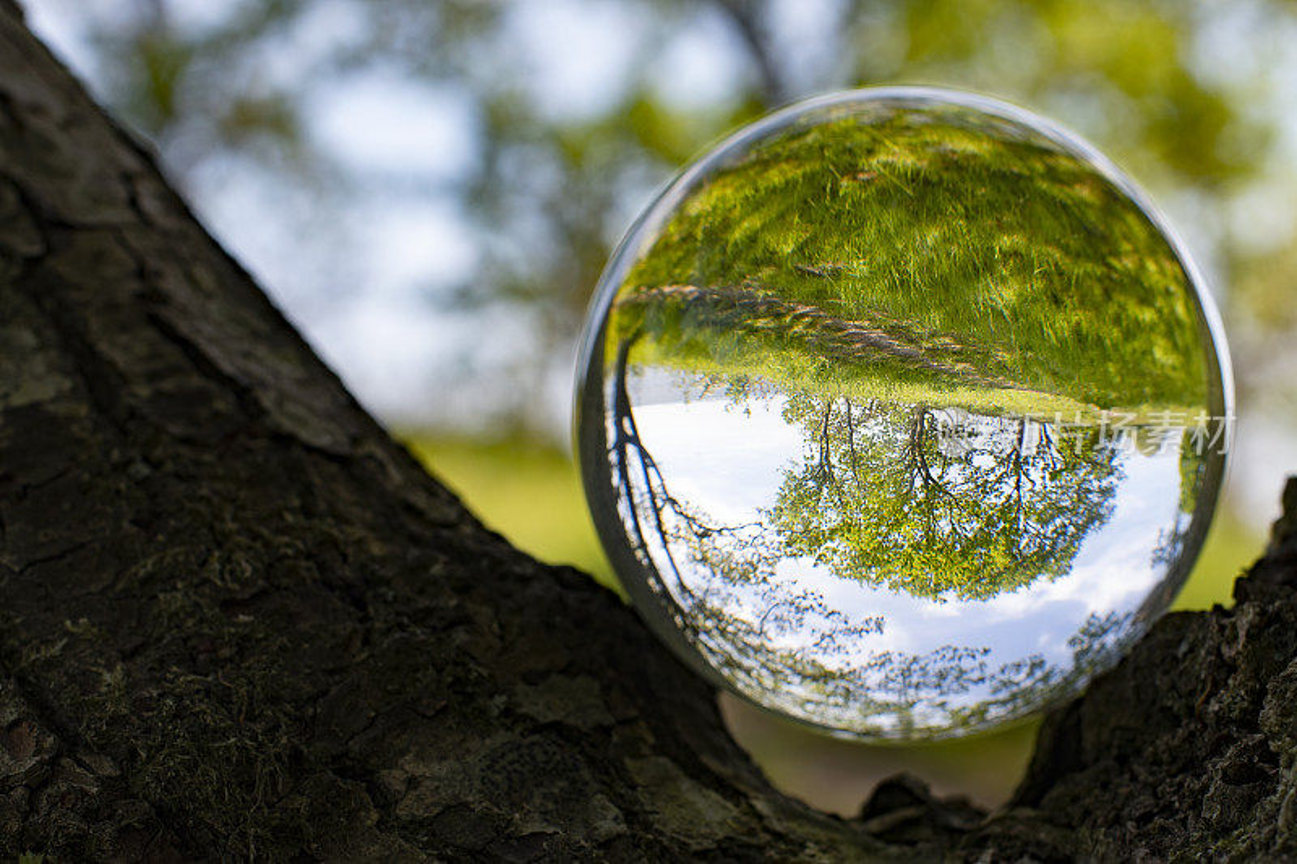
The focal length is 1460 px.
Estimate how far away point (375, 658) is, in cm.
18.6
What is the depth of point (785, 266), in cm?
17.9
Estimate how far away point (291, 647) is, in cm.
18.5
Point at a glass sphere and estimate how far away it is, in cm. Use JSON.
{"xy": [902, 414], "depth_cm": 17.5}
